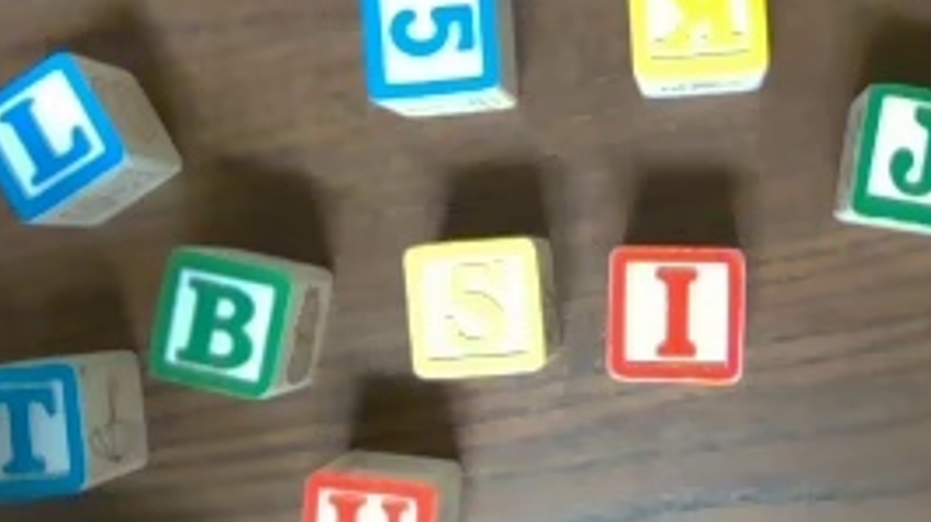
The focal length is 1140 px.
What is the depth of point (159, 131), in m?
0.286
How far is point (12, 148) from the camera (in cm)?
26.3
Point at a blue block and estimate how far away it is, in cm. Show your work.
Position in the image: (22, 429)
Edge pixels: (14, 365), (28, 497)
Size in pixels = √((28 - 14)² + (497 - 365)²) = 133 px
Real size ≈ 3.1 cm
Distance from the camera = focal length · real size / size in pixels = 1140 · 3.1 / 133 = 26.6 cm
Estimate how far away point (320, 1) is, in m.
0.289
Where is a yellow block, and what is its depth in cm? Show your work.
Position in the image: (481, 327)
Edge pixels: (474, 244), (484, 376)
Size in pixels = √((484 - 474)² + (376 - 244)²) = 132 px
Real size ≈ 3.0 cm
Distance from the camera = focal length · real size / size in pixels = 1140 · 3.0 / 132 = 25.9 cm
